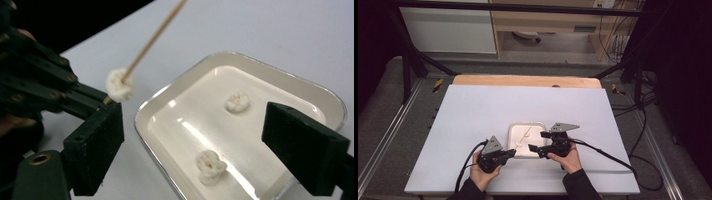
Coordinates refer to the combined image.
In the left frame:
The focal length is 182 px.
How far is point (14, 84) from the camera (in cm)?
13.5
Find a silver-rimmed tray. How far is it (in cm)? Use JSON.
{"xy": [292, 78], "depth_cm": 17.4}
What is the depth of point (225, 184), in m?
0.144
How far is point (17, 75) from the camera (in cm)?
15.4
